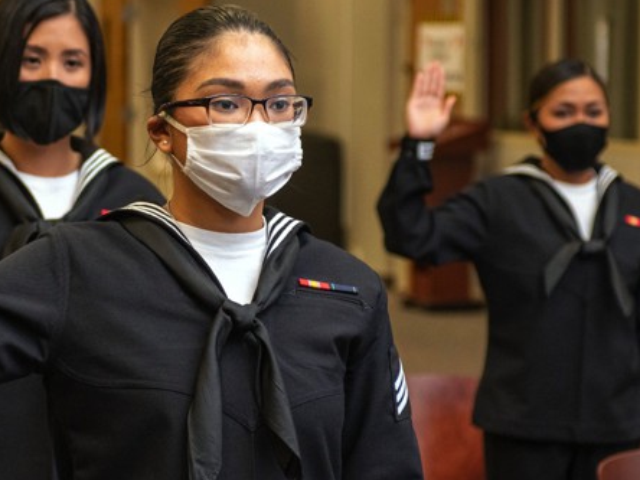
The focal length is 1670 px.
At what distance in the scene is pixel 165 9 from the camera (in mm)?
12914

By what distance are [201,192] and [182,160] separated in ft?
0.17

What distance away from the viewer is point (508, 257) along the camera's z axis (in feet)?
13.5

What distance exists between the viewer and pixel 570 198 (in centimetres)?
421

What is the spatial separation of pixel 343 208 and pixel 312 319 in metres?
10.5

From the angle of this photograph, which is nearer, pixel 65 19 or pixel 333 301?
pixel 333 301

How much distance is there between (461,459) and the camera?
4.08 metres

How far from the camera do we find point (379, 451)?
7.40 ft

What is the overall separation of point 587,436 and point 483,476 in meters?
0.32

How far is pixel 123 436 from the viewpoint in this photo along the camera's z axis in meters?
2.09

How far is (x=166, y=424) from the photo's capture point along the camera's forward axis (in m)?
2.07

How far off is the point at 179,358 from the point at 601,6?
8.94m

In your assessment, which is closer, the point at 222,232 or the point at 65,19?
the point at 222,232

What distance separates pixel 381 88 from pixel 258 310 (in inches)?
406

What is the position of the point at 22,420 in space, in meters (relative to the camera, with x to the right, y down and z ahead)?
(-0.51, 0.31, 2.86)

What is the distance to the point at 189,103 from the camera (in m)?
2.20

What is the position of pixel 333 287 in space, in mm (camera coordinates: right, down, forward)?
(18, 64, 2237)

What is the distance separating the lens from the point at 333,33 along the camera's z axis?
1263 cm

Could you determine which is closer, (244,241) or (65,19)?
(244,241)

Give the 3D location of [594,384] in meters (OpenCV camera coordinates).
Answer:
(0.66, 0.34, 3.99)

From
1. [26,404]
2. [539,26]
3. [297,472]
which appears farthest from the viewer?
[539,26]

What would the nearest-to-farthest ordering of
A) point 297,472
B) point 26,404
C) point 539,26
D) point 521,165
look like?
point 297,472
point 26,404
point 521,165
point 539,26

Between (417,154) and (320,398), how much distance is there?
6.73 feet
